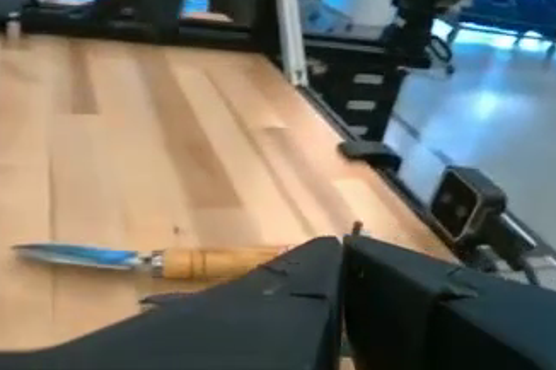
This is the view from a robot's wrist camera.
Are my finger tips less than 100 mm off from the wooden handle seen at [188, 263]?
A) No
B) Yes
A)
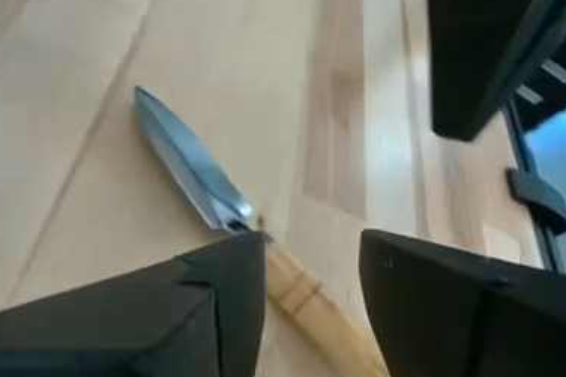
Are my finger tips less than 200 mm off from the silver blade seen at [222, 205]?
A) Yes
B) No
A)
